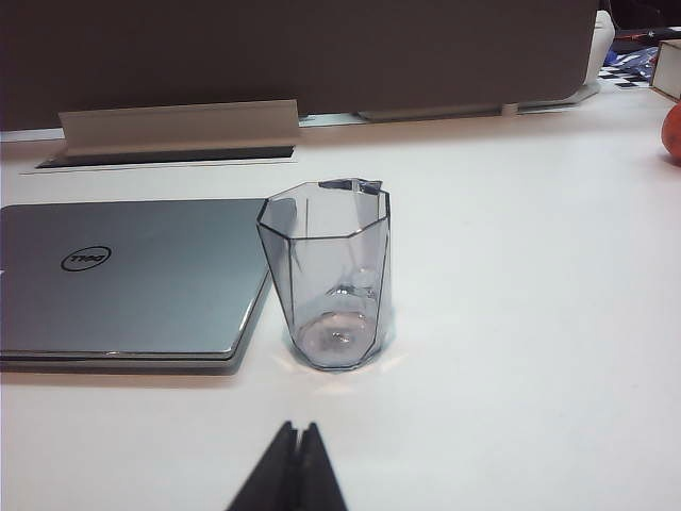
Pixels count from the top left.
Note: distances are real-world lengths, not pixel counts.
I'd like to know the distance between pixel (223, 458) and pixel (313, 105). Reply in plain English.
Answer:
Straight line: 58.4 cm.
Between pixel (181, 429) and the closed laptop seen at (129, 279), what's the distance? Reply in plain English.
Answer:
Close to 15.4 cm.
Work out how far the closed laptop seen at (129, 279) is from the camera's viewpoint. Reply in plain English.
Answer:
Estimated at 38.6 cm.
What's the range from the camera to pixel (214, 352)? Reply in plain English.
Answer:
30.7 cm, roughly.
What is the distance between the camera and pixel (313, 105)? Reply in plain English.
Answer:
Pixel (313, 105) sits about 74.0 cm away.
